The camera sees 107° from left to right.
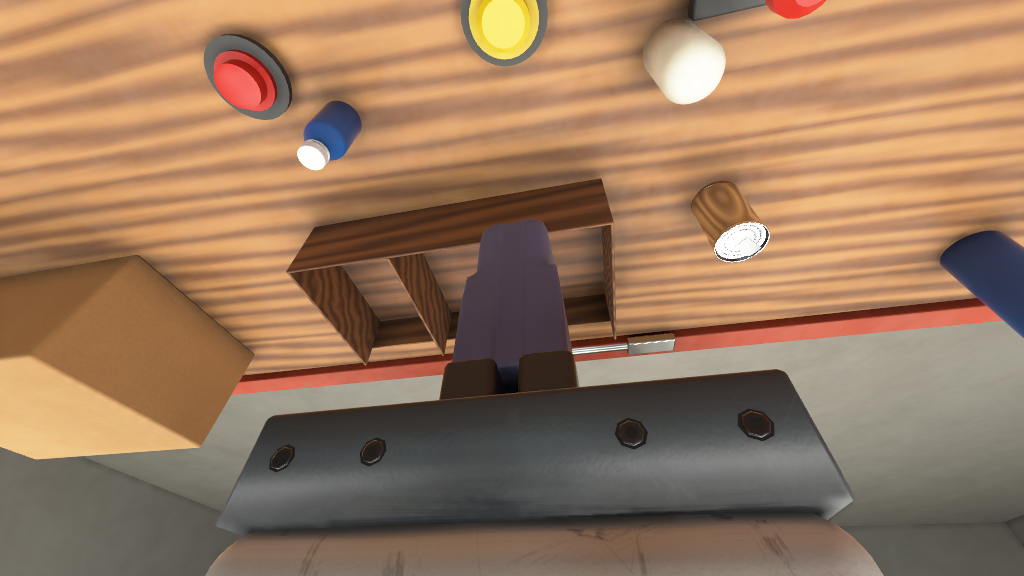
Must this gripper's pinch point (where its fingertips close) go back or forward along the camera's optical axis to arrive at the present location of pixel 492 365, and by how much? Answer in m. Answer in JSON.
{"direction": "back", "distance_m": 0.051}

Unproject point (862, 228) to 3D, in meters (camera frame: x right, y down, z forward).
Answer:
(0.408, -0.069, 0.447)

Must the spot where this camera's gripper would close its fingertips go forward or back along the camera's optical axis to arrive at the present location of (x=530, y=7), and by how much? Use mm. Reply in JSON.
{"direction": "forward", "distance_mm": 158}

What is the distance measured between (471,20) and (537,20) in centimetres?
5.1

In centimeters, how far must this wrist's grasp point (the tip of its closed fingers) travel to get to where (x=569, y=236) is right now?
34.0

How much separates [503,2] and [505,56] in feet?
0.132

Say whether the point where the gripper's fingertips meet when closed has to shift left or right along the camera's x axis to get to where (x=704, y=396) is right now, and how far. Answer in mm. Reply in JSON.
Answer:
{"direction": "right", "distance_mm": 26}

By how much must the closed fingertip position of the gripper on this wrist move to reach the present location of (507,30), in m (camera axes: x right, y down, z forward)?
(-0.007, -0.186, 0.157)

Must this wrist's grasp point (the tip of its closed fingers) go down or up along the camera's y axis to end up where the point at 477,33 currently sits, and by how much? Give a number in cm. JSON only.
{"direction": "up", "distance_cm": 19.3}

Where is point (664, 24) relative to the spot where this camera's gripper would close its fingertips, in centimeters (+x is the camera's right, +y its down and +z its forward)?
(11.6, -20.0, 17.1)

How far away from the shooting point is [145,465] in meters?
3.426

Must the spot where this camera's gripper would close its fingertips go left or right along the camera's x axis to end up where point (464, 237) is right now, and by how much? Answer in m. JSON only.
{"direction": "left", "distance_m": 0.051}

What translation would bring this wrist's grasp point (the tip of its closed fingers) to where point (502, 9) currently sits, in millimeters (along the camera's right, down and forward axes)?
(-11, -195, 148)

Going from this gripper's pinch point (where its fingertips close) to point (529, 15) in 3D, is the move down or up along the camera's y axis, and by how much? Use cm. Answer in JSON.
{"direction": "up", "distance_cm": 19.4}

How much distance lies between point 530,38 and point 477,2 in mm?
47

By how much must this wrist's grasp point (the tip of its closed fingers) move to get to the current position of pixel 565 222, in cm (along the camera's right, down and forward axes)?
(4.7, -5.5, 23.5)

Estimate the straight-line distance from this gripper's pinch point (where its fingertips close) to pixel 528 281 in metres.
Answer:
0.035

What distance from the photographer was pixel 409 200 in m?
0.433

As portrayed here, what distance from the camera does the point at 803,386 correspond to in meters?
2.261

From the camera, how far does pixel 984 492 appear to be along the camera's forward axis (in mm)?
3468
